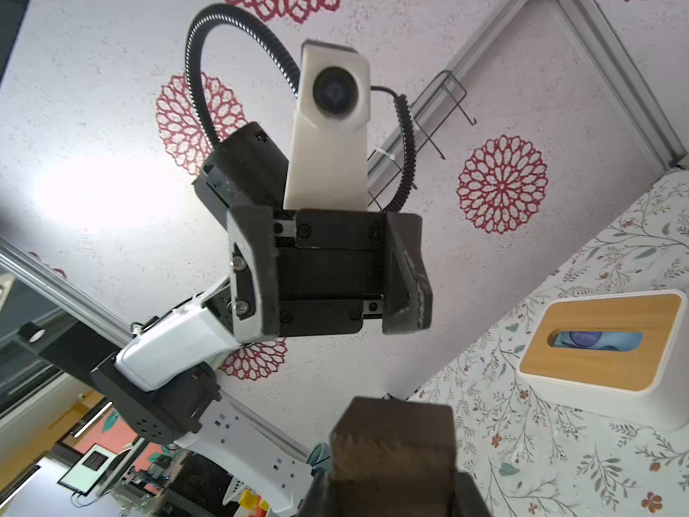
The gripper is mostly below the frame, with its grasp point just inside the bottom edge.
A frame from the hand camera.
Operator: Quick one: depth of the wooden lid at 610,347? Reply in plain English.
Robot: The depth is 38.5 cm.
Operator: how far is the wooden lid at 610,347 off the gripper centerline, left or right? Reply in plain English.
Robot: 24.3 cm to the right, more or less.
Operator: What is the Euclidean distance from the gripper fingertips to the dark brown bar at 393,508? Reply in plain English.
Robot: roughly 1.4 cm
